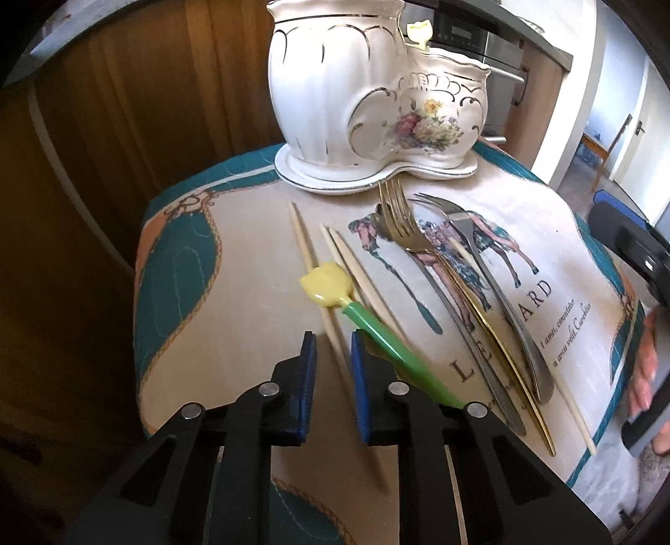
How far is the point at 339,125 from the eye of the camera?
0.13 m

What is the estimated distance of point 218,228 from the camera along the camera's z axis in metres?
0.17

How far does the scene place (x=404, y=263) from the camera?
15.8 centimetres

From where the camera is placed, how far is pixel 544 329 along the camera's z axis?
12.6cm

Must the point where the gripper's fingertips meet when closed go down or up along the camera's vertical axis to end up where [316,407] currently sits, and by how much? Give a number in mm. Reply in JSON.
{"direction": "down", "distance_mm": 26}

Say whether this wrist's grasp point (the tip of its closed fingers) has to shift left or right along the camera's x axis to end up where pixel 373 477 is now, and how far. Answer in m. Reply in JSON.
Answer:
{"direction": "right", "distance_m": 0.018}

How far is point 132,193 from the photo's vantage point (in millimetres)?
305

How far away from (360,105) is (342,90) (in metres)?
0.01

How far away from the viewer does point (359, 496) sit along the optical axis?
0.276 feet

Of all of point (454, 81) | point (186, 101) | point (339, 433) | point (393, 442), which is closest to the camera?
point (393, 442)

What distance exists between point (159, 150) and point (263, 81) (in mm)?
185

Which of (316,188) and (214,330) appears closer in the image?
(214,330)

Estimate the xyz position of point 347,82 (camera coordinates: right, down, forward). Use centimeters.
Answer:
(0.6, -10.4, 10.9)

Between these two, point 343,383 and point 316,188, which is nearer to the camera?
point 343,383

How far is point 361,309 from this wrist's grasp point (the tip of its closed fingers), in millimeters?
23

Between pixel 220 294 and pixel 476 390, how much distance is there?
155 millimetres

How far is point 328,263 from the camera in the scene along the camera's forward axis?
6.04 inches

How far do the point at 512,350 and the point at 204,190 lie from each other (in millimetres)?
258

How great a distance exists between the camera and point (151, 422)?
3.78 inches

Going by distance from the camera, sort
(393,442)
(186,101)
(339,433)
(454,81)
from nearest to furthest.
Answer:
(393,442), (339,433), (454,81), (186,101)

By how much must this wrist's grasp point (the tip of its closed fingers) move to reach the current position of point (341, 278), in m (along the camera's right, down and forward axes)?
(0.004, -0.034, 0.015)

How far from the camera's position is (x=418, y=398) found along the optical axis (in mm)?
72

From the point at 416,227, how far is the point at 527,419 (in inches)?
5.82

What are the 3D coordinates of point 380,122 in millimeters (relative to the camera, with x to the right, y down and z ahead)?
(28, -94, 136)

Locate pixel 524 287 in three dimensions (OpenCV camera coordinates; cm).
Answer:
(13.3, 0.7, 14.6)

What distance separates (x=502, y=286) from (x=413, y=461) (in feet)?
0.46
